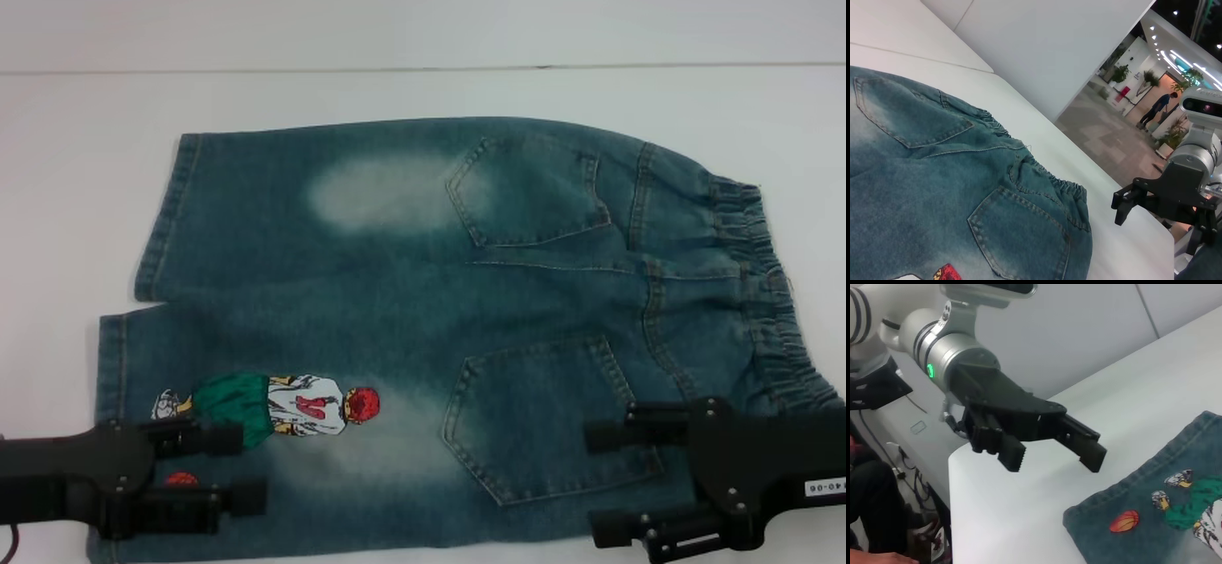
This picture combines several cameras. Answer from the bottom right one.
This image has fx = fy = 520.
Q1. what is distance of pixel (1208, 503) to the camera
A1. about 41.4 cm

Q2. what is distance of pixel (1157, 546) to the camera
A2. about 40.0 cm

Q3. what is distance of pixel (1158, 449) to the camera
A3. about 53.6 cm

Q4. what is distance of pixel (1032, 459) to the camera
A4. about 67.0 cm

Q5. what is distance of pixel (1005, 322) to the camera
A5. about 80.8 cm

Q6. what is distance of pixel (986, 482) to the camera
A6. about 67.3 cm

